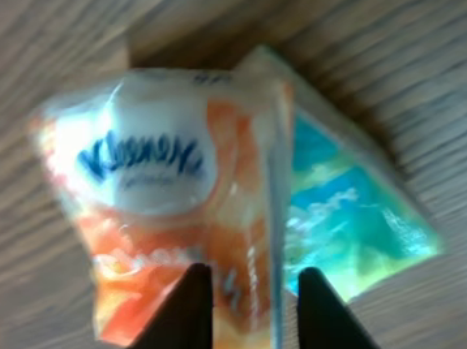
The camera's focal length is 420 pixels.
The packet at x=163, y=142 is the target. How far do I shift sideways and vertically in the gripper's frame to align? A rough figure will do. Move the gripper 2 cm to the left and 3 cm up.
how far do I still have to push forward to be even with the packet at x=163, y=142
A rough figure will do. About 1 cm, forward only.
